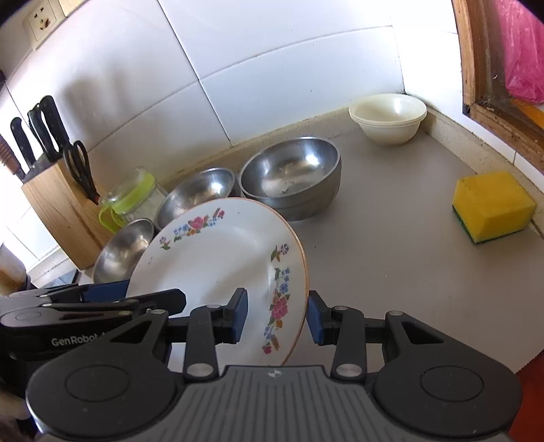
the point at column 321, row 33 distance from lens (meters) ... 0.277
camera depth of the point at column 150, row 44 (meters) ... 0.251
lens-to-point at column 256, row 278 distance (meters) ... 0.163
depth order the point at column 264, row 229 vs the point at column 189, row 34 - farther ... point at column 189, row 34
